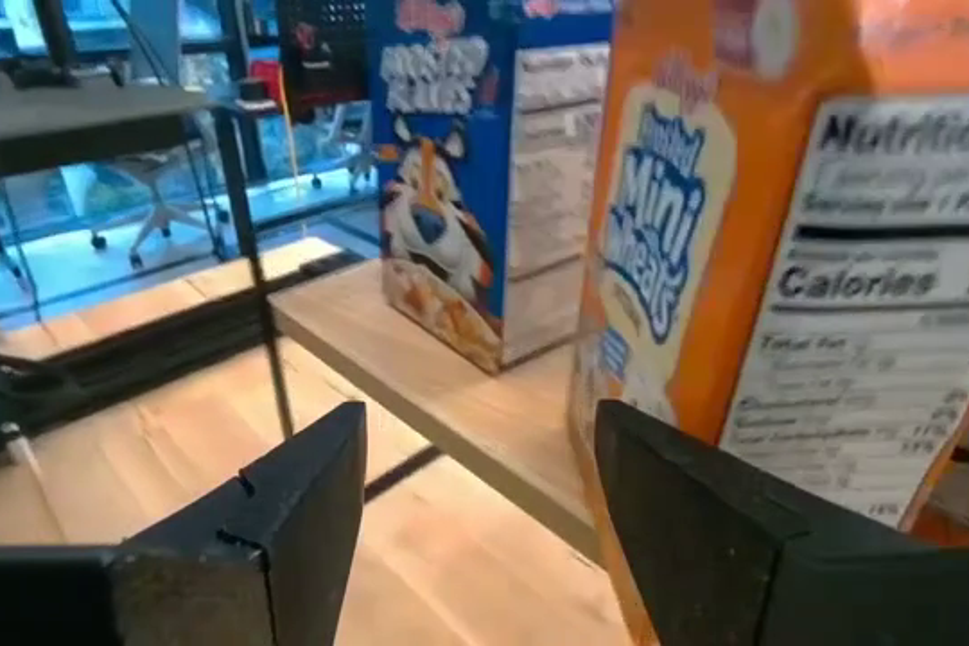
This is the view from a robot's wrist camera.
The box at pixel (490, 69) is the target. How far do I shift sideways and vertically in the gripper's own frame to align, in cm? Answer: 0.5cm to the right, then 6.5cm up.
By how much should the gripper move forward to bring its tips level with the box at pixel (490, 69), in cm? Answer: 7.4cm.
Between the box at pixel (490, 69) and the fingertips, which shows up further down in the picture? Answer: The fingertips.
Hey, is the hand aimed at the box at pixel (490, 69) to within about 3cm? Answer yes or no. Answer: No.
